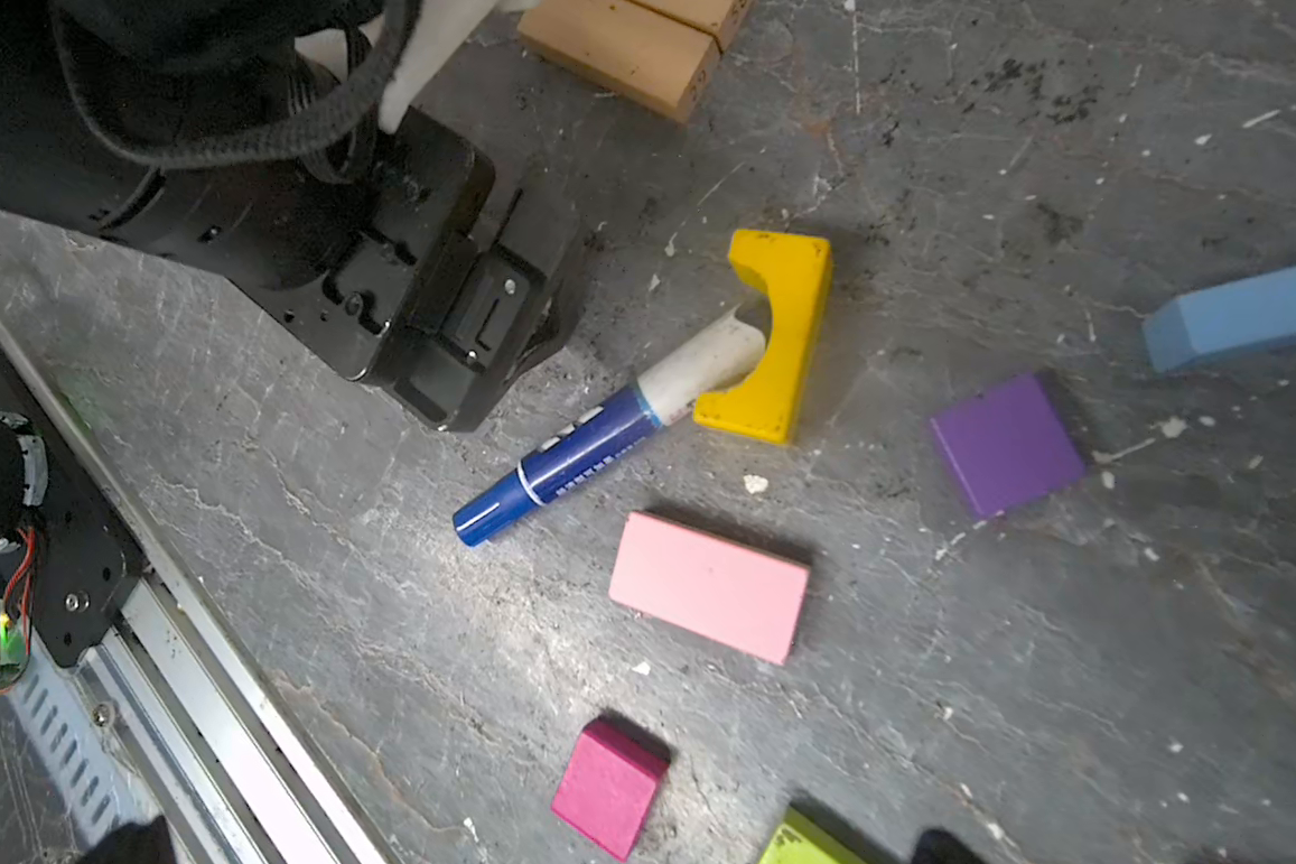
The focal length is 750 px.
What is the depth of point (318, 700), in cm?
31.8
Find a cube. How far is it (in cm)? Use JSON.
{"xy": [1010, 451], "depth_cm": 20.9}
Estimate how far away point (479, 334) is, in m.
0.206
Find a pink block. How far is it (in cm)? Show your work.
Pixel: (727, 591)
Endpoints: (618, 557), (796, 617)
Size in the image = √((796 − 618)² + (617 − 557)²) = 188 px
Real size ≈ 5.9 cm
Distance = focal length × real size / size in the image = 750 × 5.9 / 188 = 23.5 cm
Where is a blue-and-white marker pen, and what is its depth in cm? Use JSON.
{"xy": [719, 353], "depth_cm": 24.1}
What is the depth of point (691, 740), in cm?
25.4
